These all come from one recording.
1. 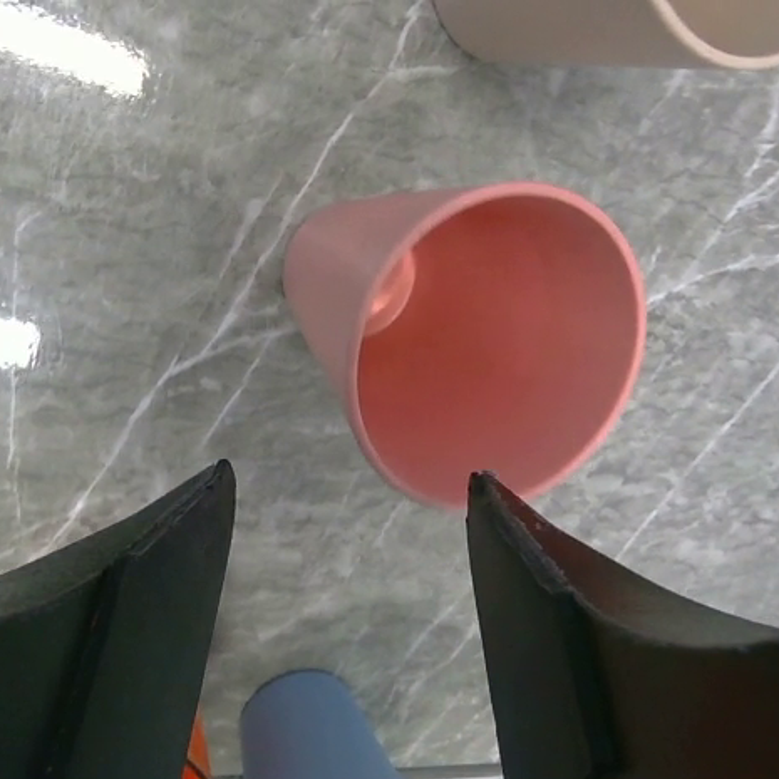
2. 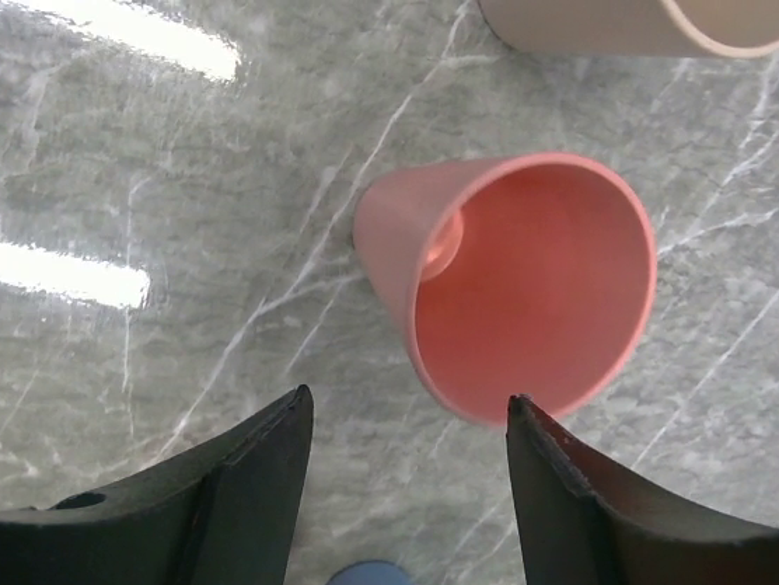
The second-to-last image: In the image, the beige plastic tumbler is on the right.
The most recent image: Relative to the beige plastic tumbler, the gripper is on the left.
